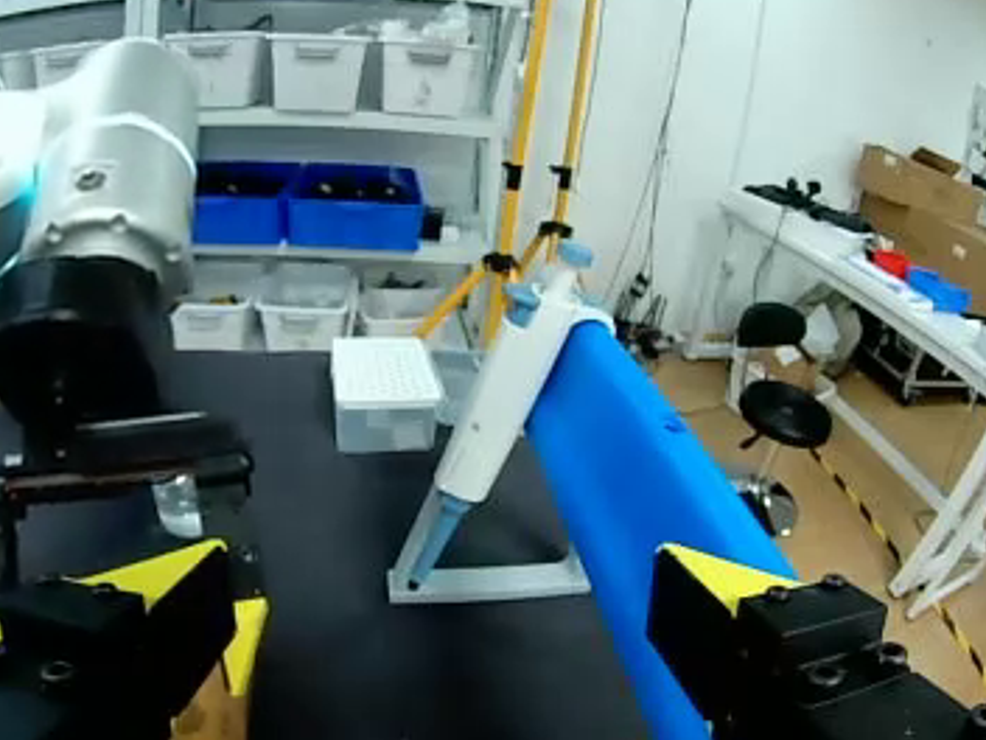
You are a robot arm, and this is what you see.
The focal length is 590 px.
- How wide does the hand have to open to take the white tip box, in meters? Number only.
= 0.11
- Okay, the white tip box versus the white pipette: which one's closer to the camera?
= white pipette
